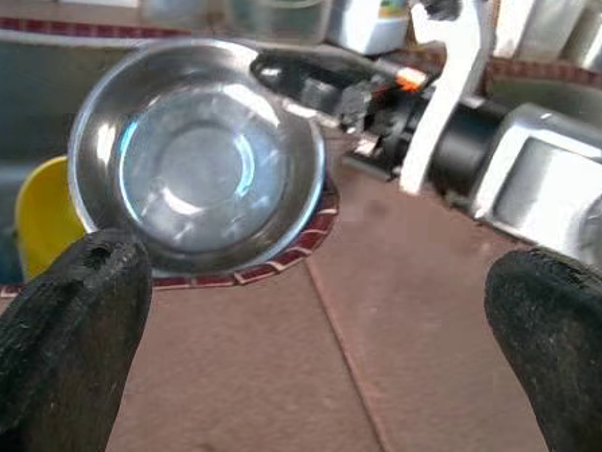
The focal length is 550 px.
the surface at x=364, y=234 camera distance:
299 mm
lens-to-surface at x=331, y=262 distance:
275 mm
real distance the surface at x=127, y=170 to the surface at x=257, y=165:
79 mm
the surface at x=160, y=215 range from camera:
318 mm
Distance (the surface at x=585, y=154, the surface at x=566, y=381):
180 mm
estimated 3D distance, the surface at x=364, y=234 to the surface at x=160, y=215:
120 mm
